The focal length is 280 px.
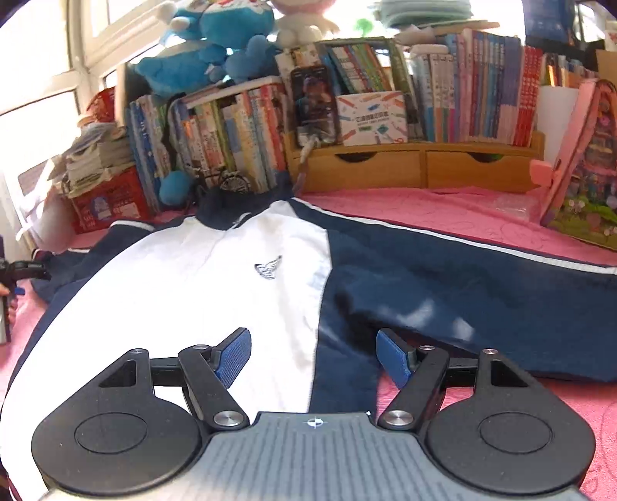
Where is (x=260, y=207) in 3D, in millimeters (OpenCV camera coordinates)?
(-91, -93, 463)

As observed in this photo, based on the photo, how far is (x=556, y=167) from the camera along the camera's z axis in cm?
30.8

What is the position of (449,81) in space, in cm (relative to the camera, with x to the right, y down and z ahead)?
(23.1, -31.6, 38.9)

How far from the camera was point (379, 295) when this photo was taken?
0.236 m

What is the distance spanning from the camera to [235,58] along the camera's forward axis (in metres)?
0.447

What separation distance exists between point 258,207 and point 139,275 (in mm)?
218

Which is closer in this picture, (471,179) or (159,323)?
(159,323)

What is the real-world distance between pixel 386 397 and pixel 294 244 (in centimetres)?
21.2

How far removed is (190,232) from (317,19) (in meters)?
0.488

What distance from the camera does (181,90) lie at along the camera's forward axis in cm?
48.2

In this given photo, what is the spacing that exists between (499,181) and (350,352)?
17.00 inches

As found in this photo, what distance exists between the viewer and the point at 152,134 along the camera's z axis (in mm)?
513

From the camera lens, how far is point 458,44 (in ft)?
1.141

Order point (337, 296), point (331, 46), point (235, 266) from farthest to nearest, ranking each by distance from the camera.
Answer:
point (331, 46), point (235, 266), point (337, 296)

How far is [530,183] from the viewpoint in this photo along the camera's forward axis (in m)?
0.411

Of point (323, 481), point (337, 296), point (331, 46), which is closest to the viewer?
point (323, 481)

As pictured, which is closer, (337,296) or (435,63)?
(337,296)

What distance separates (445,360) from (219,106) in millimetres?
604

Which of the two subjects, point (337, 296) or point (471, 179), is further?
point (471, 179)

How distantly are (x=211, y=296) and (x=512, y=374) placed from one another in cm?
28.0

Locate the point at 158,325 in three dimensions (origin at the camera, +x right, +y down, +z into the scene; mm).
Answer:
(-160, 62, 261)

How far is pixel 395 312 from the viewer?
21.5cm

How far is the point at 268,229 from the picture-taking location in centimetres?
37.5
